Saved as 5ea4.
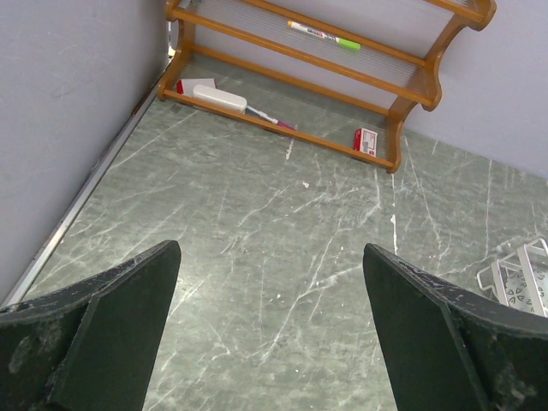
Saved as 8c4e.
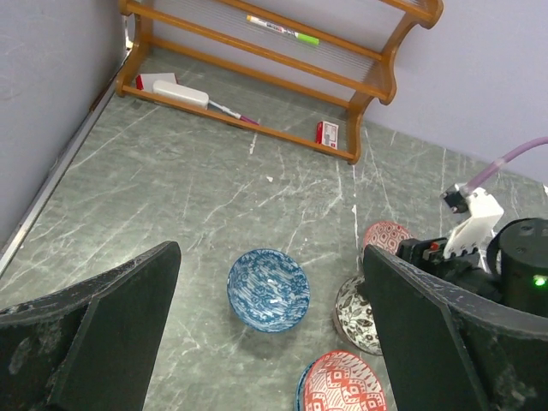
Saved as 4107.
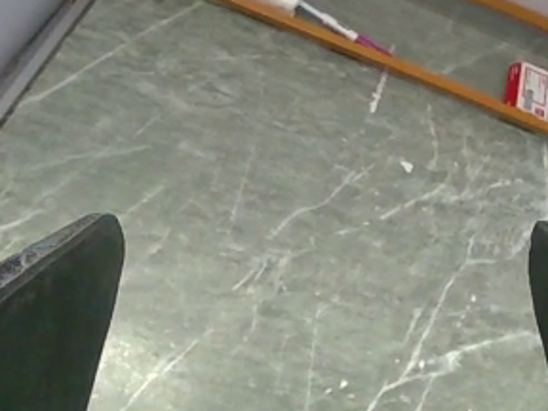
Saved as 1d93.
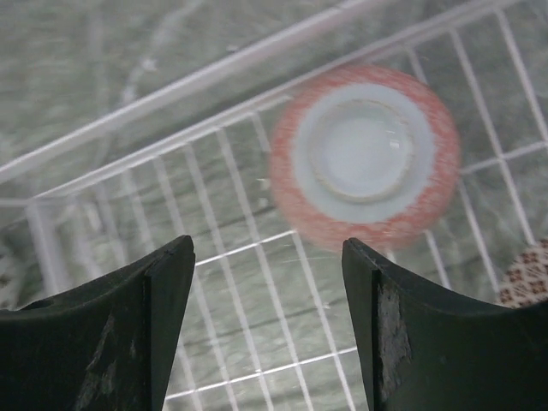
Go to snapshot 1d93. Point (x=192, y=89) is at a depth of 7 inches.
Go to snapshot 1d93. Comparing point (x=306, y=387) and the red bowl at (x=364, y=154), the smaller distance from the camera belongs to the red bowl at (x=364, y=154).
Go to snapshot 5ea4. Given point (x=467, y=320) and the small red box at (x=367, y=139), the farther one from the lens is the small red box at (x=367, y=139).
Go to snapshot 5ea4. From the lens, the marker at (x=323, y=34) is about 25 inches away.
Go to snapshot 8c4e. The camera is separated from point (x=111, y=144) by 22 inches.
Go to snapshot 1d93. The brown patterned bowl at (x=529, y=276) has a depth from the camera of 9 inches.
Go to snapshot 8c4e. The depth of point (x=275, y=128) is 28 inches.
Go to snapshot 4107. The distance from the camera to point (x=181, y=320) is 21 inches.
